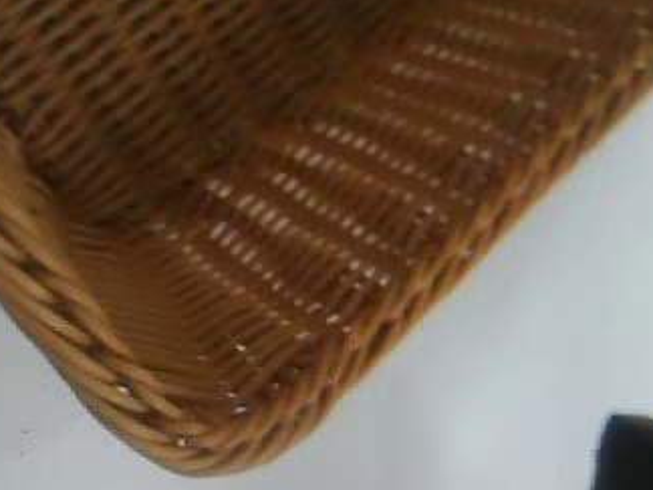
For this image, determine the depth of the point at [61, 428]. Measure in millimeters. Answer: Roughly 315 mm from the viewpoint.
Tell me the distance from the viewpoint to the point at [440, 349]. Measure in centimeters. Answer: That's 41.2 cm.
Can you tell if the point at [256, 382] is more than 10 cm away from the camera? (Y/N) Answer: Y.
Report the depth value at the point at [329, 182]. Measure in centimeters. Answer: It's 30.3 cm away.
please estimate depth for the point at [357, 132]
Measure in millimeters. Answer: Maybe 316 mm.
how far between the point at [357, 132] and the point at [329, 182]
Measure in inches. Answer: Close to 0.9 in.
